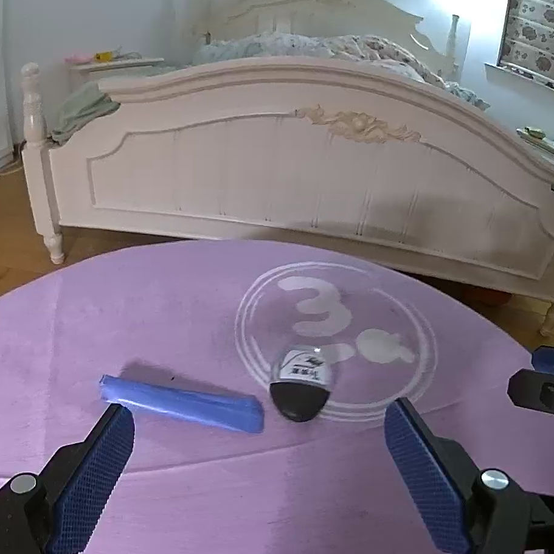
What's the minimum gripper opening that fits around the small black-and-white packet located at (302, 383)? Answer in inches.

Roughly 1.5 inches

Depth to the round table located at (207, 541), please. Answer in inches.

Roughly 6.2 inches

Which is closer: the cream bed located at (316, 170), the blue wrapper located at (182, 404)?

The blue wrapper

